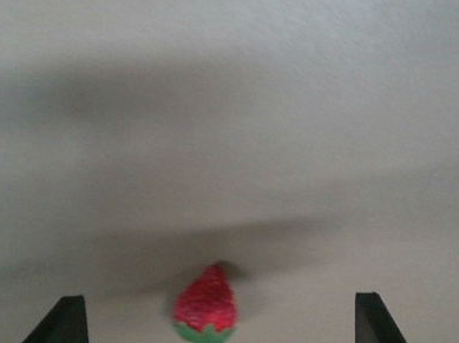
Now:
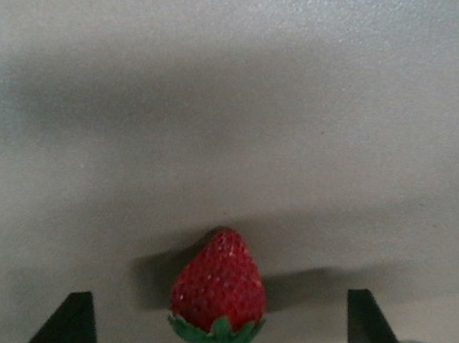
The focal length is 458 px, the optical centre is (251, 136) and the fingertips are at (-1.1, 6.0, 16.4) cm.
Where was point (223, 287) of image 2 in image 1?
[211, 305]
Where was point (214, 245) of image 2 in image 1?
[206, 277]
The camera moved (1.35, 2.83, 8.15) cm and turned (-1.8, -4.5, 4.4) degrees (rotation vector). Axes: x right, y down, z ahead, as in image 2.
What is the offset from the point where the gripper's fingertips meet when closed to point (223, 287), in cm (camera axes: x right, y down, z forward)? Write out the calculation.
Match in image 1: (211, 305)
Lens distortion: small
Corrected for the turn = (211, 305) rotated by (1.8, 4.5, -4.4) degrees = (260, 290)
Disparity in x = 260 - 223 = 37 px
Pixels from centre = 260 - 251 = 9 px
Depth = (focal length * move right - pixels from centre * move ahead) / disparity = (458 * 1.35 - 9 * 8.15) / 37 = (618.3 - 73.35) / 37 = 544.95 / 37 = 14.7 cm
Right of the camera = (x - centre x) * depth / focal length = (223 - 251) * 14.7 / 458 = -0.9 cm
Down from the camera = (y - centre y) * depth / focal length = (287 - 136) * 14.7 / 458 = 4.8 cm
From the fingertips = (right, down, depth) - fingertips = (-0.9, 4.8, 14.7) - (-1.1, 6.0, 16.4) = (0.2, -1.2, -1.7) cm
Between the fingers? maybe
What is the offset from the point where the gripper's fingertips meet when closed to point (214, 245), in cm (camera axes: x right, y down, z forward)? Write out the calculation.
Match in image 1: (206, 277)
Lens distortion: small
Corrected for the turn = (206, 277) rotated by (1.8, 4.5, -4.4) degrees = (253, 263)
Disparity in x = 253 - 214 = 39 px
Pixels from centre = 253 - 251 = 2 px
Depth = (focal length * move right - pixels from centre * move ahead) / disparity = (458 * 1.35 - 2 * 8.15) / 39 = (618.3 - 16.3) / 39 = 602 / 39 = 15.4 cm
Right of the camera = (x - centre x) * depth / focal length = (214 - 251) * 15.4 / 458 = -1.2 cm
Down from the camera = (y - centre y) * depth / focal length = (245 - 136) * 15.4 / 458 = 3.7 cm
From the fingertips = (right, down, depth) - fingertips = (-1.2, 3.7, 15.4) - (-1.1, 6.0, 16.4) = (-0.1, -2.3, -1.0) cm
Between the fingers? no
